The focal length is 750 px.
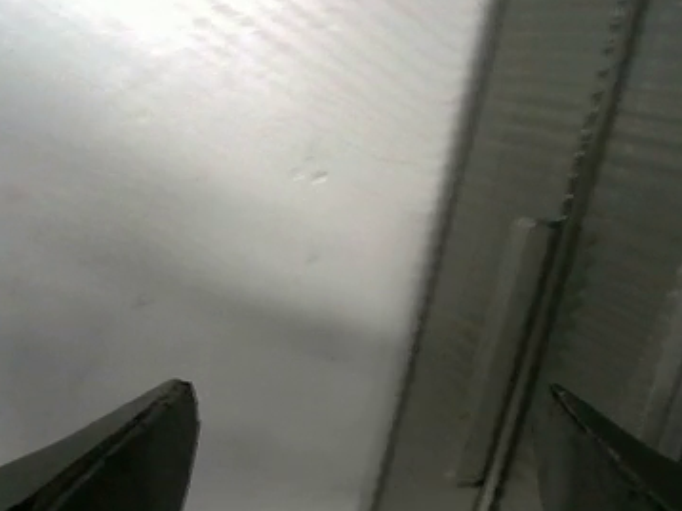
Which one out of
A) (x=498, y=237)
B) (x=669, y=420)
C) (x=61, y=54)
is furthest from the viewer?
(x=498, y=237)

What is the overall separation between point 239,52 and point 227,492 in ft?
0.41

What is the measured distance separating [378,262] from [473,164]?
3.9 cm

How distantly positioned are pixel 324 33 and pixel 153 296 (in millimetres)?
82

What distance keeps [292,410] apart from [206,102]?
0.09 m

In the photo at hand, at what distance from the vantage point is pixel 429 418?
21.7 centimetres

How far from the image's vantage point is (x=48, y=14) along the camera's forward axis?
0.17 m

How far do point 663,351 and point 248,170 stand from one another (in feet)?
0.37

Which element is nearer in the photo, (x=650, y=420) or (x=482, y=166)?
(x=650, y=420)

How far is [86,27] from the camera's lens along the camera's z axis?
17.8 cm

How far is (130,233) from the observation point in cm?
19.3

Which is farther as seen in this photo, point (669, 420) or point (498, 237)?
point (498, 237)

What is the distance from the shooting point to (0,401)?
191 mm

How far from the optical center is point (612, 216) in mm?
165

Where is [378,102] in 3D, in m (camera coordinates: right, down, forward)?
(0.010, -0.042, 0.209)

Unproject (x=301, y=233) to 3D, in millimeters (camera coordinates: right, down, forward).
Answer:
(-11, -6, 210)

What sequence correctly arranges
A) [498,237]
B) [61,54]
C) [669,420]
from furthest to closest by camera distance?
1. [498,237]
2. [61,54]
3. [669,420]

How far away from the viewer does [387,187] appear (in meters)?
0.22

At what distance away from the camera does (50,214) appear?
18.5cm

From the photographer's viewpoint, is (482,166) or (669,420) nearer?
(669,420)

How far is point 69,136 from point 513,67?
0.376ft

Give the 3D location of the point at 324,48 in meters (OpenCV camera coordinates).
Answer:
(-0.004, -0.053, 0.200)

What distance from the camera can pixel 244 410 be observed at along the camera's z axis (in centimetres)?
21.7
